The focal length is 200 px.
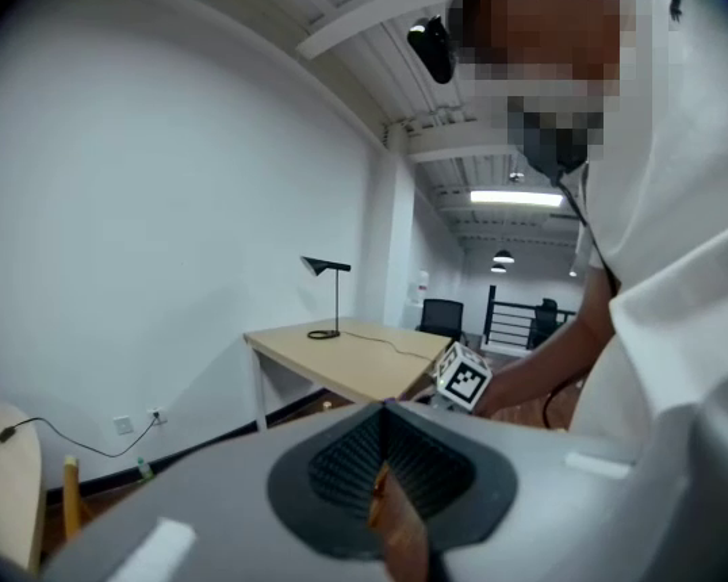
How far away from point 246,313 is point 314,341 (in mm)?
439

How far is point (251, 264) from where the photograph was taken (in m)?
1.079

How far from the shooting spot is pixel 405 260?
225.7 cm

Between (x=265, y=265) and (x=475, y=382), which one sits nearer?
(x=475, y=382)

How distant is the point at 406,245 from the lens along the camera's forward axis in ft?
7.383

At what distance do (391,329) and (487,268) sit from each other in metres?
4.538

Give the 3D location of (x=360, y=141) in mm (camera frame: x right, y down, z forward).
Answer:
(-33, -1443, 1731)

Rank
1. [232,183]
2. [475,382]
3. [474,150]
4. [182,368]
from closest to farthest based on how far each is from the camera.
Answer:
[475,382], [182,368], [232,183], [474,150]

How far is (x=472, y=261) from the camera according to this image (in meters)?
4.961

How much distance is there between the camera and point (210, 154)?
785 mm

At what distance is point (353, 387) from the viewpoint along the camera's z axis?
0.623 meters

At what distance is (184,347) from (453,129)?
2866 millimetres

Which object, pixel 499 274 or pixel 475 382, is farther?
pixel 499 274

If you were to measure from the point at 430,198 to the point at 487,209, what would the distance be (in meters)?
1.184

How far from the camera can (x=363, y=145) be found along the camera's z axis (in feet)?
5.797

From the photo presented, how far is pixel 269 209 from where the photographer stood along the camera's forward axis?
1134 mm

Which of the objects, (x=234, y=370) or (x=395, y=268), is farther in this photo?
(x=395, y=268)

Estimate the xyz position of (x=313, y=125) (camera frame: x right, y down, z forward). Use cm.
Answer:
(-37.3, -123.5, 126.7)

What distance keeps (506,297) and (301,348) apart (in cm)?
531.2

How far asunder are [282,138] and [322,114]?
1.640 ft

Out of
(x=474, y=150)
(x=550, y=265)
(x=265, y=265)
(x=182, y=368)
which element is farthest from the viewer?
(x=550, y=265)

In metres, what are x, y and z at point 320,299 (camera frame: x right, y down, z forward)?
(-0.342, 0.067, 1.563)

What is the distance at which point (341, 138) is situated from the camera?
1529 mm
